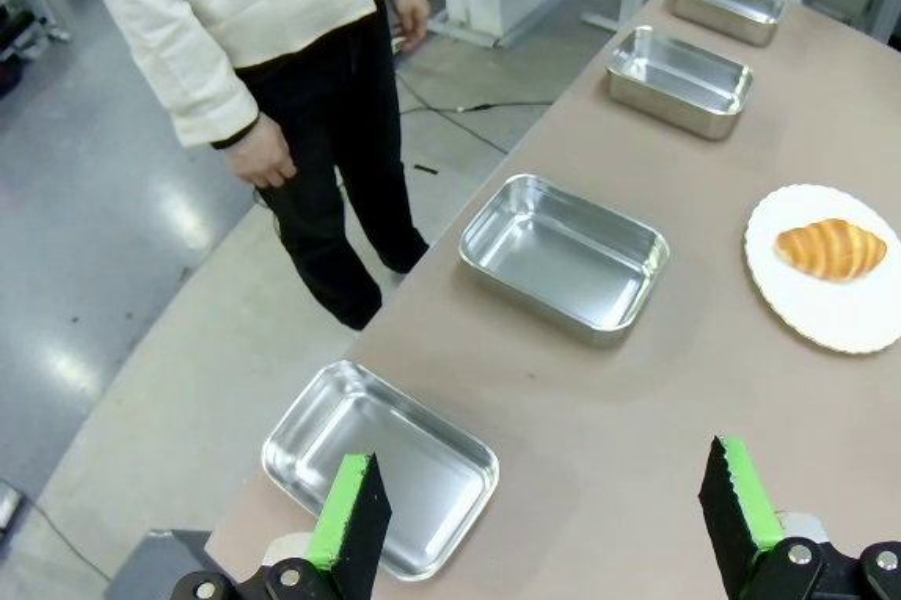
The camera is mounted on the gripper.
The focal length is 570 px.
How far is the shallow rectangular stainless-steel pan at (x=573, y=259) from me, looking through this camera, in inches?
23.3 inches
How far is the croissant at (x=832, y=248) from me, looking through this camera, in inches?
21.4 inches
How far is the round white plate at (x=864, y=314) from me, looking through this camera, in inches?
21.2 inches
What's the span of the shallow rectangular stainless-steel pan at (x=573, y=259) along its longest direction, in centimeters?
18.6 centimeters
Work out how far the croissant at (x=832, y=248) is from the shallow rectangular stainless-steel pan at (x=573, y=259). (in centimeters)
28.8 centimeters
